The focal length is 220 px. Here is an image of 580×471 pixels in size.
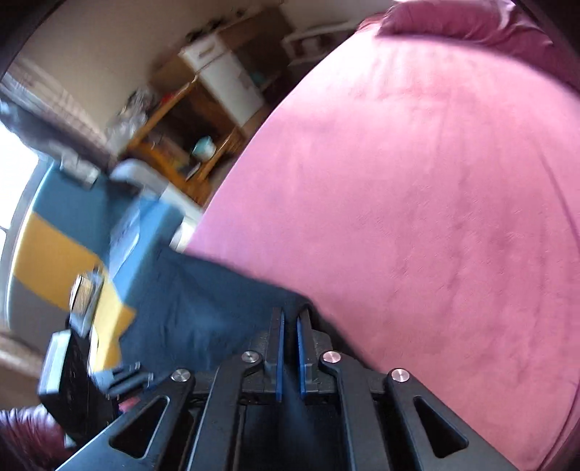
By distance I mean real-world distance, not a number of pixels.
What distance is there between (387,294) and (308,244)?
9.3 cm

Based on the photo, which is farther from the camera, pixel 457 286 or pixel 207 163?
pixel 207 163

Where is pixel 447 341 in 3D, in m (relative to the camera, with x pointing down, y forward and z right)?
(0.068, 0.128, 0.123)

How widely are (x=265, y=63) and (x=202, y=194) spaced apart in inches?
51.97

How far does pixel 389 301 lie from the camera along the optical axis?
0.537 ft

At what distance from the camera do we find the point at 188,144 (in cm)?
126.3

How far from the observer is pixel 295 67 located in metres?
1.060

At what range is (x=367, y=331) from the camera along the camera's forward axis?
16.1 cm

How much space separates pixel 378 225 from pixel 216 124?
3.927 ft

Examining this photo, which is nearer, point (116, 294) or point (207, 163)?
point (116, 294)

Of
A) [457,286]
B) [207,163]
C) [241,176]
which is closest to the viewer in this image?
[457,286]

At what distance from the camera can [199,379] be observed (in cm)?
6.9

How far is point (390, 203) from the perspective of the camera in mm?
194

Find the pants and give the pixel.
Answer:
(203, 308)

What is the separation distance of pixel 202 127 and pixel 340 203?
125.0cm

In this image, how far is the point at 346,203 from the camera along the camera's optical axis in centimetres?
22.0

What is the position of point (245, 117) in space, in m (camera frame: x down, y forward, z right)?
(-0.832, 1.175, -0.252)

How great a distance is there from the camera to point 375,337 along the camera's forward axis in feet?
0.515
